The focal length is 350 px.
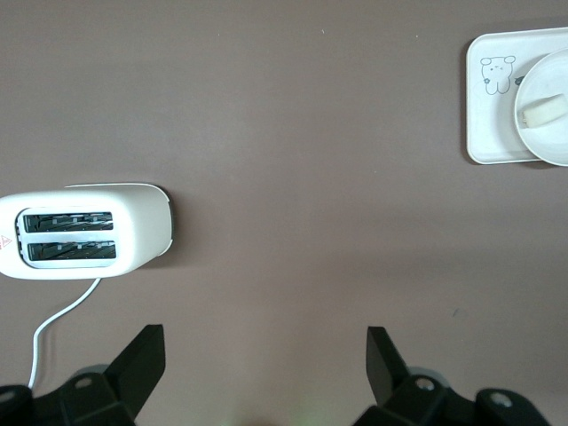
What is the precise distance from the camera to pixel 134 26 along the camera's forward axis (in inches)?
23.47

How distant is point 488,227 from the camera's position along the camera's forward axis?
637mm

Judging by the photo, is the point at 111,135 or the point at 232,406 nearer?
the point at 111,135

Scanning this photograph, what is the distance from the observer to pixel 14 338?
0.68 meters

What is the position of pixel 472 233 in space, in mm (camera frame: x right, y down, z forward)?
(347, 32, 639)

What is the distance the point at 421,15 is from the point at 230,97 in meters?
0.36

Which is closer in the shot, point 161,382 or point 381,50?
point 381,50

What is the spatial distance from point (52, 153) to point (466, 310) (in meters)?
0.83

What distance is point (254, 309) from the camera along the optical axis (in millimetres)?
664

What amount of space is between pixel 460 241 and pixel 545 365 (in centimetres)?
30.9

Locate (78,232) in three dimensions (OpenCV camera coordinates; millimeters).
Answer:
(-312, 23, 511)

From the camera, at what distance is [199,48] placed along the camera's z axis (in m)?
0.60

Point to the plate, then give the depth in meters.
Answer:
(552, 133), 0.608 meters

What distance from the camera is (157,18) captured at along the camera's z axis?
59.4cm

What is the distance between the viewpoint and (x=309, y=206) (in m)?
0.64

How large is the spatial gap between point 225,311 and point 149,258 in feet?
0.62

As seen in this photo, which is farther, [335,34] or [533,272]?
[533,272]

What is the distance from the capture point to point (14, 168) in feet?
2.08
